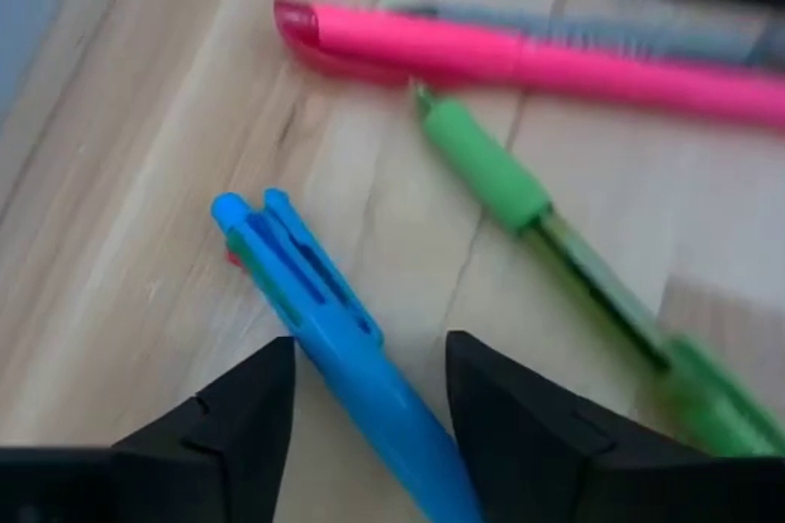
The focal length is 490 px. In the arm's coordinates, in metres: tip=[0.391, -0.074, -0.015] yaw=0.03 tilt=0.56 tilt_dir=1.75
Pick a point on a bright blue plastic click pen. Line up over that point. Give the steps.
Bright blue plastic click pen: at (340, 338)
Where the gripper would land: (373, 361)
Gap right in the image ≈ -0.006 m
Gap up in the image ≈ 0.003 m
Image right, in the arm's axes = (cos(yaw), sin(yaw)) = (cos(0.03), sin(0.03)) = (1.000, 0.030)
Image up, in the arm's axes = (-sin(yaw), cos(yaw)) = (-0.030, 1.000)
Move = gap right × image right + gap up × image up = -0.006 × (1.000, 0.030) + 0.003 × (-0.030, 1.000) = (-0.006, 0.003) m
New position = tip + move = (0.391, -0.074) + (-0.006, 0.003) = (0.385, -0.071) m
Distance to move = √((-0.006)² + 0.003²) = 0.007 m
Lined up before the move (within 0.02 m)? 0.007 < 0.02, so yes
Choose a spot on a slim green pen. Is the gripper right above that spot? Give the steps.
Slim green pen: at (551, 247)
Where the gripper would land: (373, 361)
Gap right in the image ≈ 0.037 m
Gap up in the image ≈ 0.022 m
Image right, in the arm's axes = (cos(yaw), sin(yaw)) = (cos(0.03), sin(0.03)) = (1.000, 0.030)
Image up, in the arm's axes = (-sin(yaw), cos(yaw)) = (-0.030, 1.000)
Move = gap right × image right + gap up × image up = 0.037 × (1.000, 0.030) + 0.022 × (-0.030, 1.000) = (0.036, 0.023) m
New position = tip + move = (0.391, -0.074) + (0.036, 0.023) = (0.427, -0.051) m
Distance to move = √(0.036² + 0.023²) = 0.043 m
Lined up (within 0.02 m)? 0.043 ≥ 0.02, so no
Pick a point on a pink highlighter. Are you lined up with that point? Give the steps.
Pink highlighter: at (536, 68)
Where the gripper would land: (373, 361)
Gap right in the image ≈ 0.036 m
Gap up in the image ≈ 0.061 m
Image right, in the arm's axes = (cos(yaw), sin(yaw)) = (cos(0.03), sin(0.03)) = (1.000, 0.030)
Image up, in the arm's axes = (-sin(yaw), cos(yaw)) = (-0.030, 1.000)
Move = gap right × image right + gap up × image up = 0.036 × (1.000, 0.030) + 0.061 × (-0.030, 1.000) = (0.034, 0.062) m
New position = tip + move = (0.391, -0.074) + (0.034, 0.062) = (0.425, -0.012) m
Distance to move = √(0.034² + 0.062²) = 0.071 m
Lined up (within 0.02 m)? 0.071 ≥ 0.02, so no
